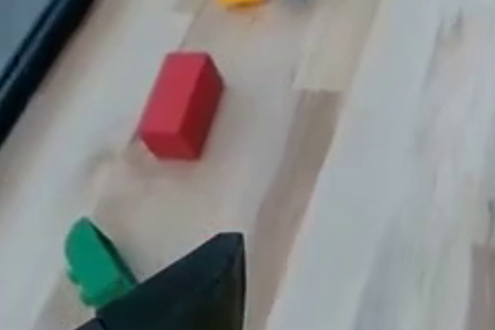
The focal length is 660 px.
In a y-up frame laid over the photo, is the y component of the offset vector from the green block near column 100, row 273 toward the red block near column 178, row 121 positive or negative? positive
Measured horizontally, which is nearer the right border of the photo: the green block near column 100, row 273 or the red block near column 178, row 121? the red block
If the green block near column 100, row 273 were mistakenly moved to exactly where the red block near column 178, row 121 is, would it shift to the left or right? right
